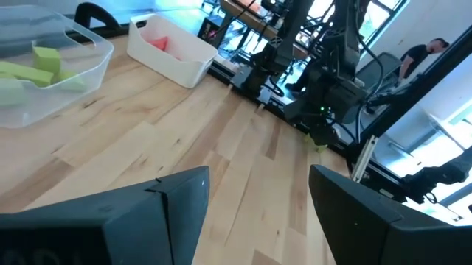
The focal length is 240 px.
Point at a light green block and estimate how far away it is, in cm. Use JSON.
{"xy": [12, 89], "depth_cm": 26.6}
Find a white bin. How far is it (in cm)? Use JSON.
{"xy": [186, 70], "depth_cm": 55.3}
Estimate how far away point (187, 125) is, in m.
0.483
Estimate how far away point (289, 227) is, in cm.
41.1
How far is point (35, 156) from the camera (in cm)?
29.2
